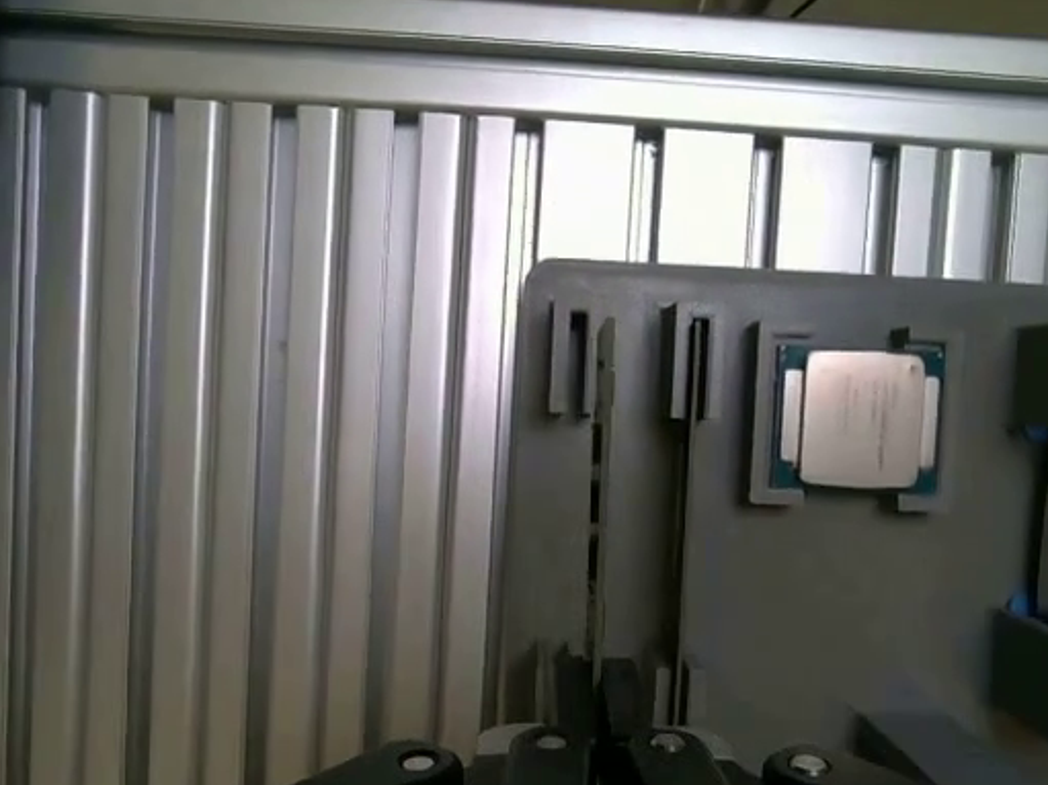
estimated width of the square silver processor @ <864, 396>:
4 cm
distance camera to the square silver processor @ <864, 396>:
25 cm
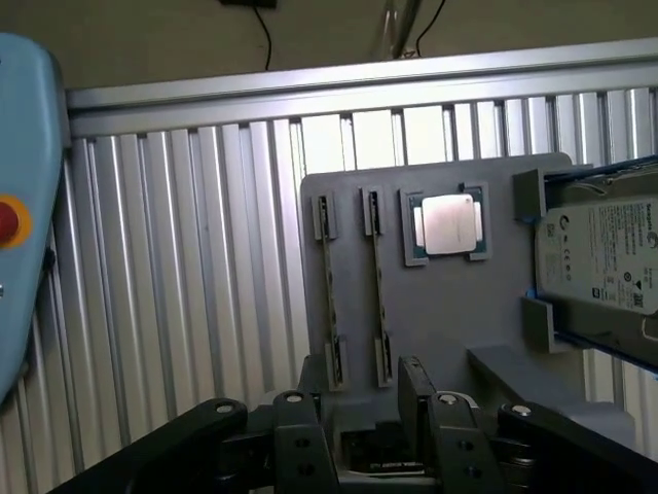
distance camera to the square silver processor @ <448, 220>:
29 cm
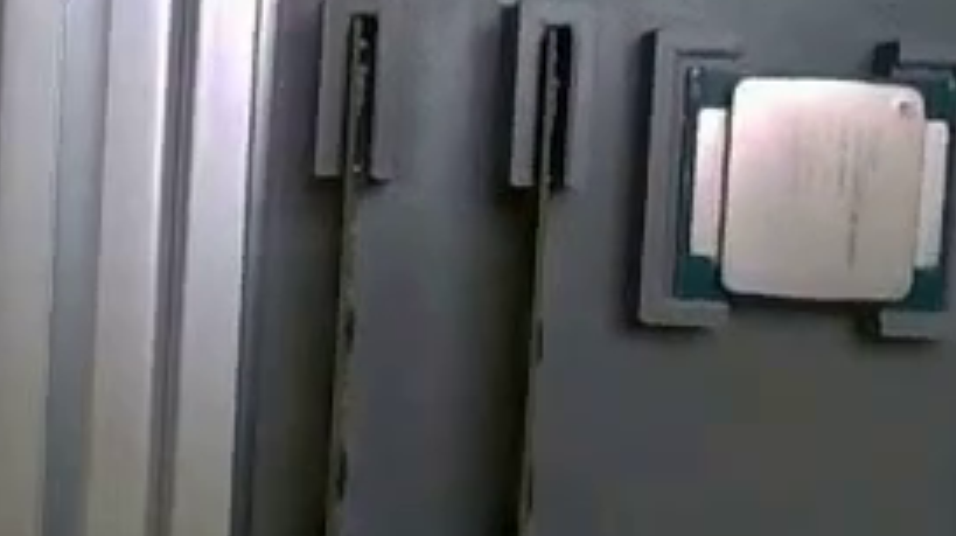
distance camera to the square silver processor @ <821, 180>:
26 cm
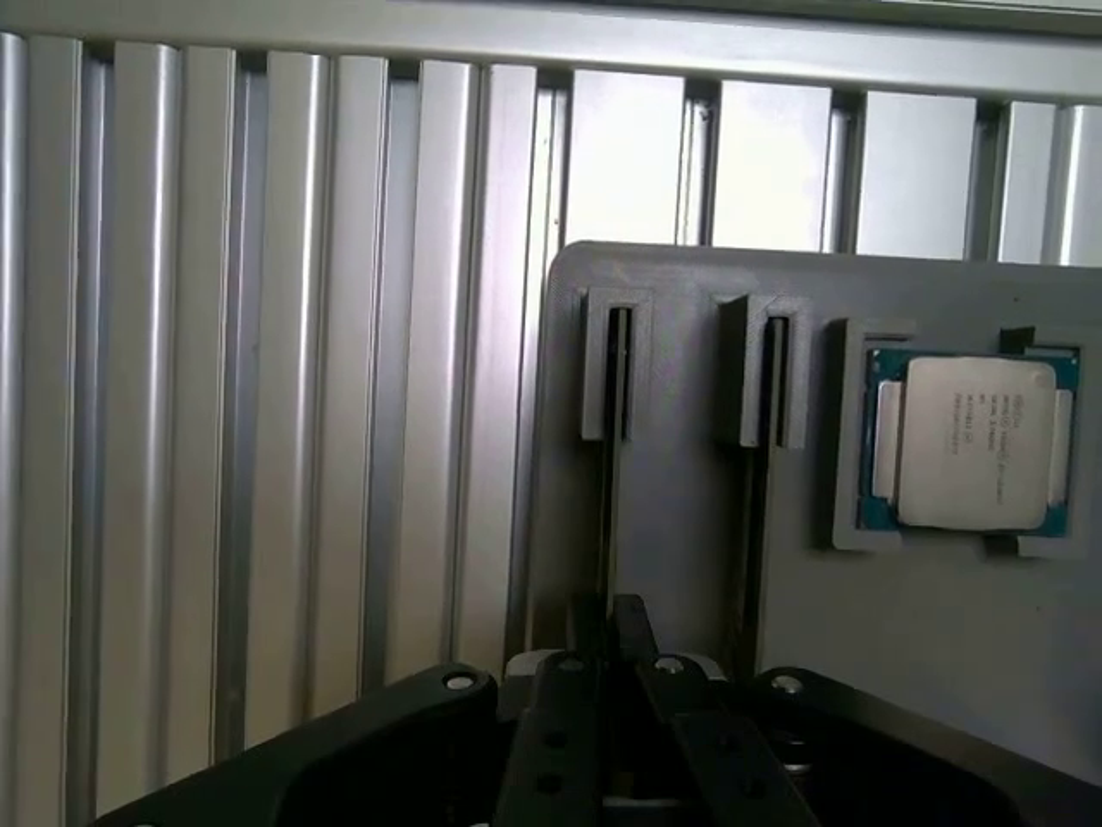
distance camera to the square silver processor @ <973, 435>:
16 cm
